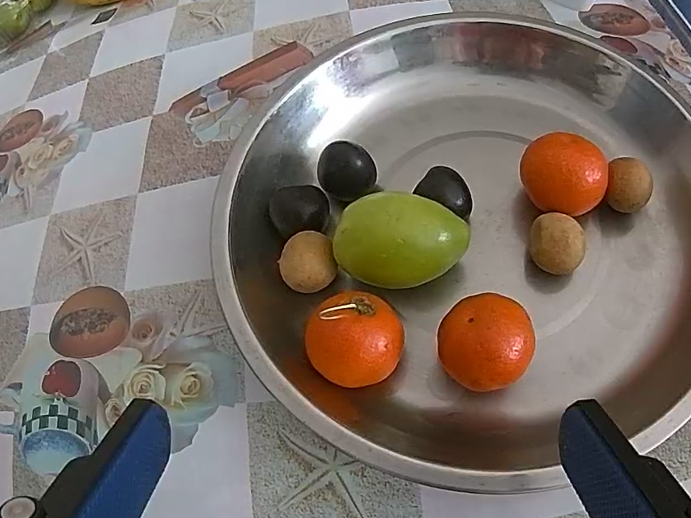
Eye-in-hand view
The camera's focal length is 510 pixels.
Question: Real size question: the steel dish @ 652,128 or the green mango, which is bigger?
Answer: the steel dish

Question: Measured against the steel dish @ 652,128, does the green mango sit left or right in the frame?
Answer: left

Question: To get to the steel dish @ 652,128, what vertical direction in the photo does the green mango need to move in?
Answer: up

